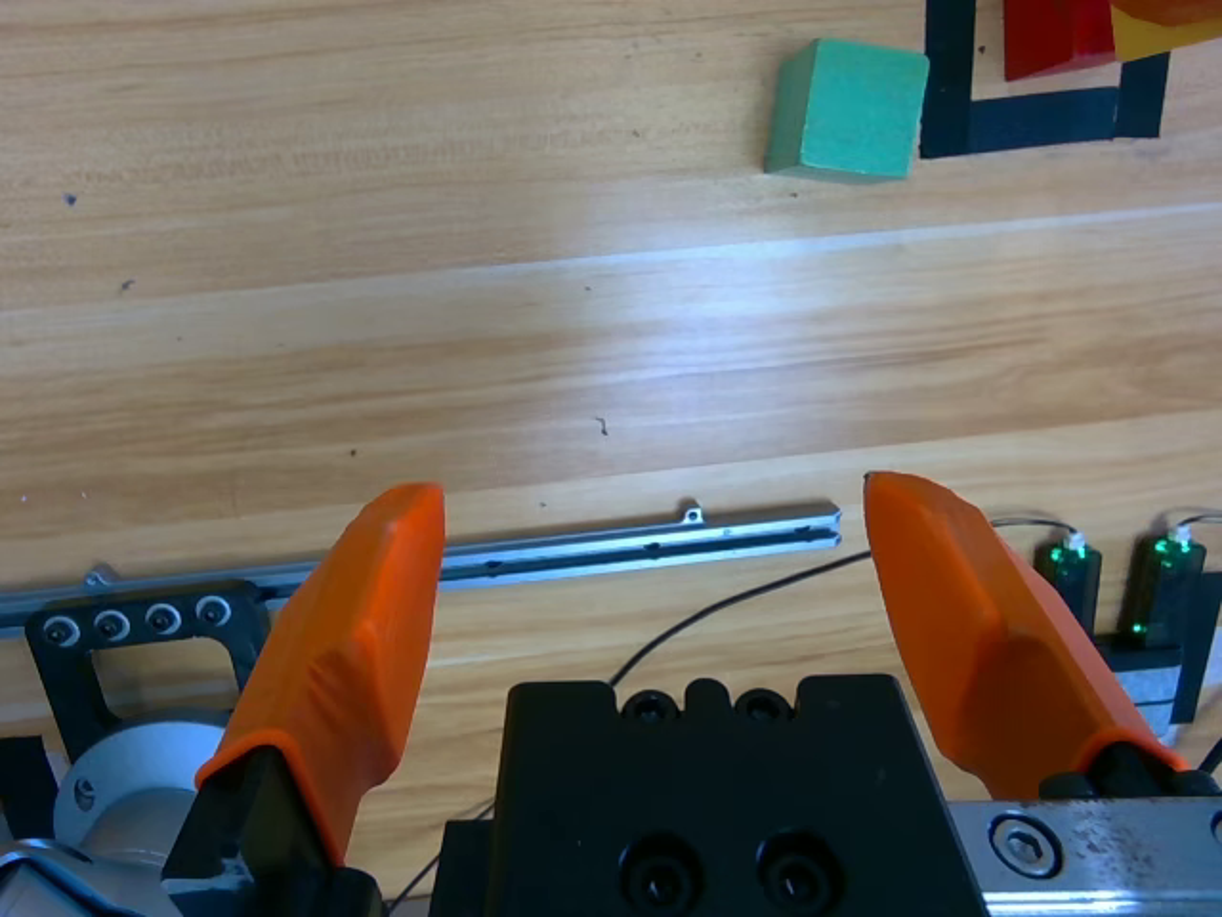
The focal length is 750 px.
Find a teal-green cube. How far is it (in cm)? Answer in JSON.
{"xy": [846, 119], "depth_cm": 25.3}
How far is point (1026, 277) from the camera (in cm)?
31.7
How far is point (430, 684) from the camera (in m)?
0.35
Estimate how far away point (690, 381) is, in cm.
31.7
